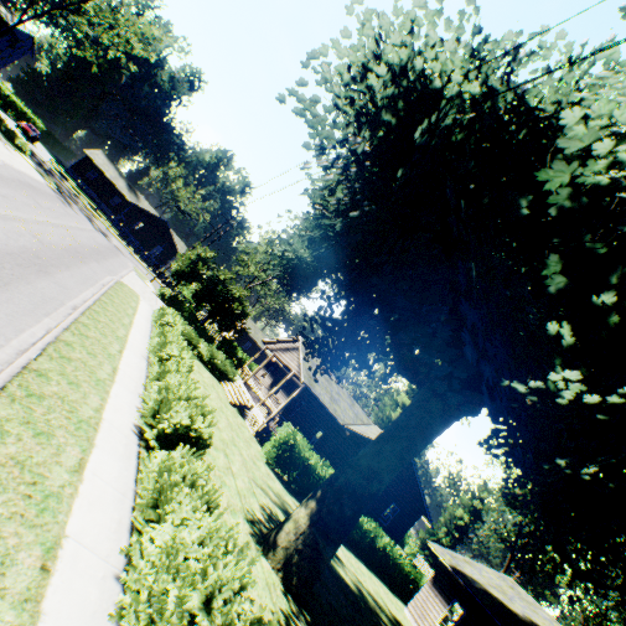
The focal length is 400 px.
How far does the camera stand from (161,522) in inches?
285

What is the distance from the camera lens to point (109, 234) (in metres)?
46.5

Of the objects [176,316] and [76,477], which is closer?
[76,477]

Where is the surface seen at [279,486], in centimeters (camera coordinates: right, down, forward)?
(-161, 869, 2025)

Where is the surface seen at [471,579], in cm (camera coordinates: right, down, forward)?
(849, 1413, 2100)

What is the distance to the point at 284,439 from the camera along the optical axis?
2192cm

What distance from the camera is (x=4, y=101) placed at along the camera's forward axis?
53.1m

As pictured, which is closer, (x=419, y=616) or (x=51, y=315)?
(x=51, y=315)

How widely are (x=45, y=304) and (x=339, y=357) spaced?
9898 mm

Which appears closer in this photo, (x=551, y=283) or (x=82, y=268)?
(x=551, y=283)

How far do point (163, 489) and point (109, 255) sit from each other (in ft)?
95.2

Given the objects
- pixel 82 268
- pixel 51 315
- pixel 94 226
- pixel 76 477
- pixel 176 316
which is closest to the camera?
pixel 76 477

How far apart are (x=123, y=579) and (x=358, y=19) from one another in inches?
467

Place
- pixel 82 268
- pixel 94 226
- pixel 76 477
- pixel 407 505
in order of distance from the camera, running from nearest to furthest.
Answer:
pixel 76 477 < pixel 82 268 < pixel 407 505 < pixel 94 226

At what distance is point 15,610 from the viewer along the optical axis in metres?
4.38

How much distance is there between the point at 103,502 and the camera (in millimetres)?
7042

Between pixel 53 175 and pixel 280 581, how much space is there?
48811 millimetres

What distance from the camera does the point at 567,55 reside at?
421 inches

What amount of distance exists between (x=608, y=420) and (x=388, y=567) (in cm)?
2433

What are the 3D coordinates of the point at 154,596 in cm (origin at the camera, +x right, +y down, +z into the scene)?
(-202, 364, 530)

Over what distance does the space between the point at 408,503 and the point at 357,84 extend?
29.7m

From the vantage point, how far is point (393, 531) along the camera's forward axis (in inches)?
1178

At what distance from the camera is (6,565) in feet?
15.4
